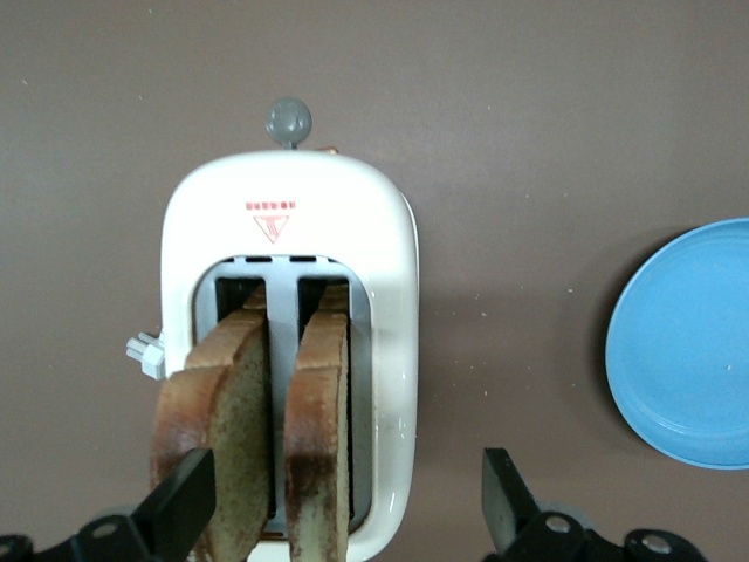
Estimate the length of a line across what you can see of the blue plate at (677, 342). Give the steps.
Physical size ≈ 17.6 cm
Opposite edges: (677, 239), (677, 458)
Size in the image = 458 − 239 = 219 px
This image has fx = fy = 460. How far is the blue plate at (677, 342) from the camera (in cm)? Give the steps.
Distance from the camera = focal length × physical size / size in the image = 460 × 17.6 / 219 = 37.0 cm
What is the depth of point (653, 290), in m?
0.36
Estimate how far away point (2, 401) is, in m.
0.41
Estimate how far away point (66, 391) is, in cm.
40.5
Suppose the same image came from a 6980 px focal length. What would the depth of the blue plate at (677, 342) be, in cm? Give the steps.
Distance from the camera = focal length × physical size / size in the image = 6980 × 17.6 / 219 = 560.9 cm
